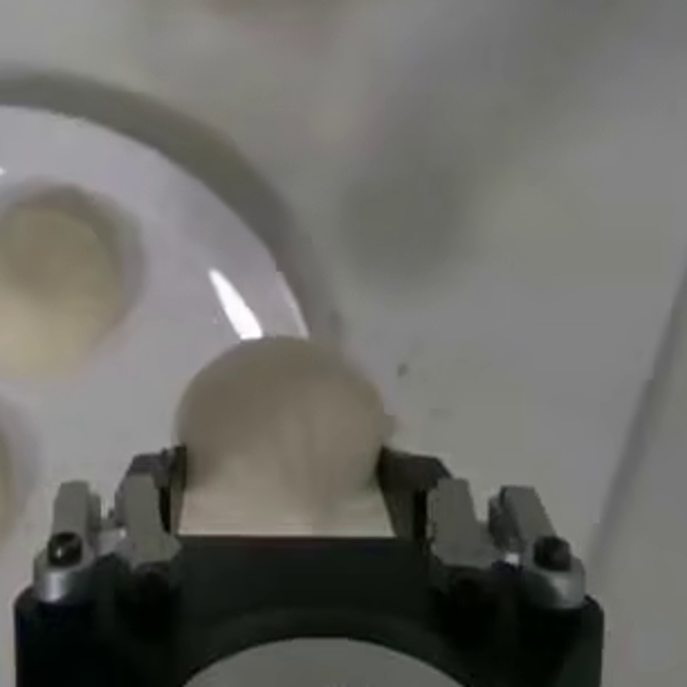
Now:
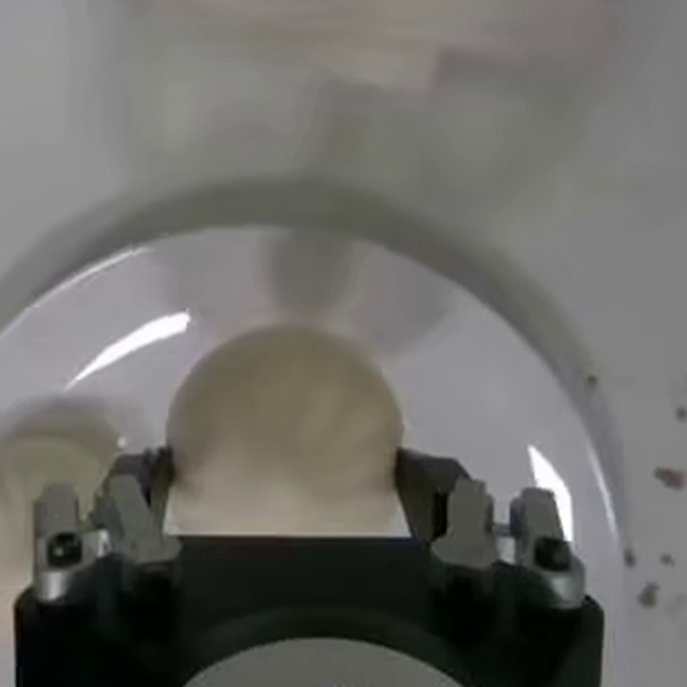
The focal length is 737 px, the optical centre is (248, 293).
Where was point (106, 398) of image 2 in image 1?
out of view
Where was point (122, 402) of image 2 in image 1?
out of view
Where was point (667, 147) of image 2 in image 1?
[423, 170]
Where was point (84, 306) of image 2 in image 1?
out of view
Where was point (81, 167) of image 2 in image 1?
out of view
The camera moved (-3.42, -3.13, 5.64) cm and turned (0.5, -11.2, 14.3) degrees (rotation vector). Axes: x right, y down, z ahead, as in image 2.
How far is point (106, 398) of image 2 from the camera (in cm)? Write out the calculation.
In image 1: out of view, so can't triangulate
Depth by eye ≈ 31.9 cm
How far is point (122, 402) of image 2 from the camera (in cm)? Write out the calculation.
In image 1: out of view, so can't triangulate
Depth by eye ≈ 32.1 cm
